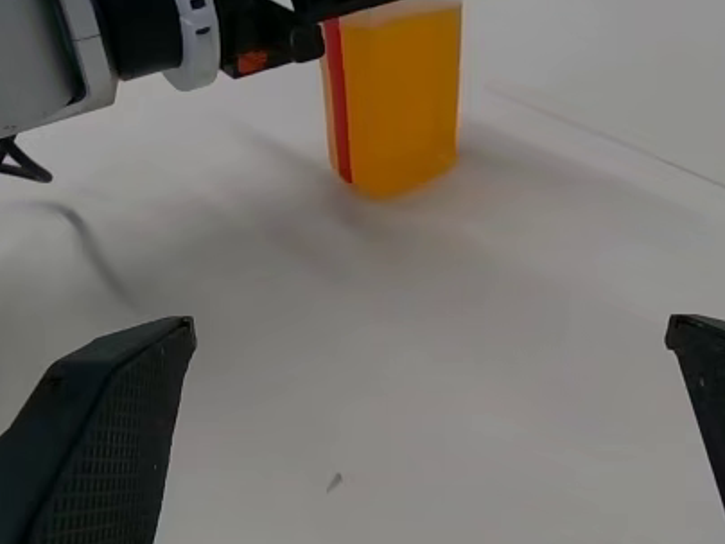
> Is the surface at (149, 309) more in the foreground than the surface at (106, 47)? Reply YES or NO.
NO
> What's the camera depth reading for the surface at (160, 404)? Use mm. Just the number.
88
> What's the camera depth reading for the surface at (131, 460)? Use mm. Just the number.
77
> What's the length of the vector from the orange drink near (397, 92) to the surface at (460, 541)? Use mm. Just the number.
192
> what depth is the orange drink near (397, 92) at
Use mm. Just the number.
310
